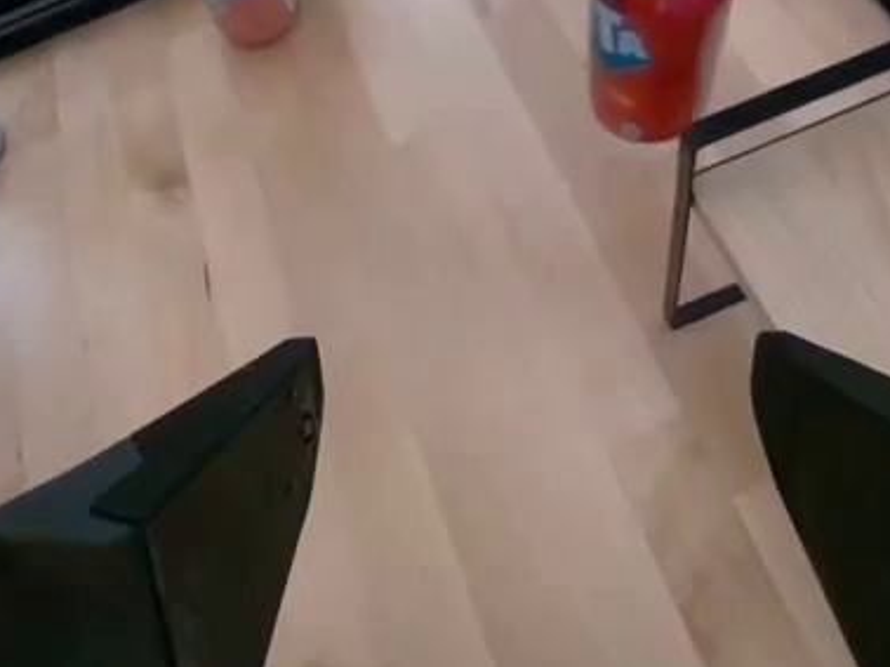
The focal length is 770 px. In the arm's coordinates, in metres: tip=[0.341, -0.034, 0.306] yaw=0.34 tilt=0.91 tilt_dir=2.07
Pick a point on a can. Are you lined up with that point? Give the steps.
Can: pixel (662, 20)
Going straight down, the gripper lands at: (620, 612)
Error right in the picture ≈ 0.045 m
Error up in the picture ≈ 0.211 m
Picture right, in the arm's axes = (cos(yaw), sin(yaw)) = (cos(0.34), sin(0.34)) = (0.943, 0.333)
Picture up, in the arm's axes = (-sin(yaw), cos(yaw)) = (-0.333, 0.943)
Move = error right × picture right + error up × picture up = 0.045 × (0.943, 0.333) + 0.211 × (-0.333, 0.943) = (-0.028, 0.214) m
Target = tip + move = (0.341, -0.034) + (-0.028, 0.214) = (0.313, 0.180) m
Length of the move = √((-0.028)² + 0.214²) = 0.216 m
Lined up (within 0.02 m)? 0.216 ≥ 0.02, so no
